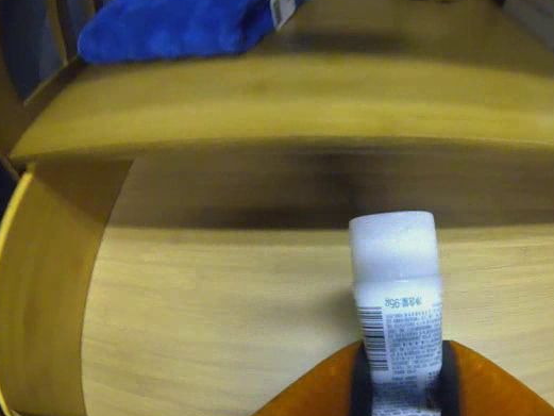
1. The bench at column 358, row 101 or the white bottle at column 398, row 303, farther from camera? Format: JSON
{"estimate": "bench"}
2. Point column 525, row 212 or point column 541, row 349, farther from camera? Format: JSON
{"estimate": "point column 525, row 212"}
3. Point column 542, row 238 or point column 403, row 331, farther from camera? Format: JSON
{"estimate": "point column 542, row 238"}
4. From where this photo was taken, how far away is point column 487, row 327 in millimetres? Format: JSON
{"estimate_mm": 195}
5. Does point column 516, row 280 fall at a range of less than 500 mm from the camera? Format: JSON
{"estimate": true}
